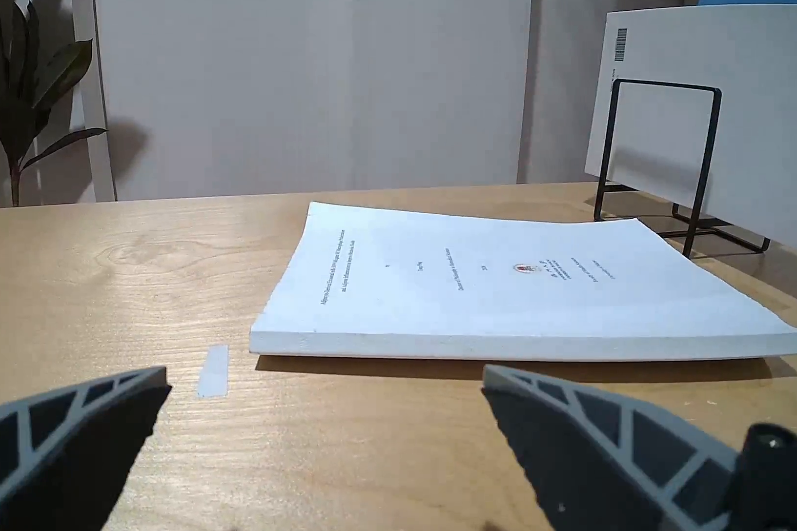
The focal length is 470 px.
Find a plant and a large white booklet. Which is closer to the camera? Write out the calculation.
Plant: pixel (21, 113), depth: about 104.7 cm
Large white booklet: pixel (377, 282), depth: about 30.3 cm
Comparison: 30.3 < 104.7
Closer to the camera: large white booklet
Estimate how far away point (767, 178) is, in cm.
30.4
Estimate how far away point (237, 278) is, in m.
0.342
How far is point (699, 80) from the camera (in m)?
0.357
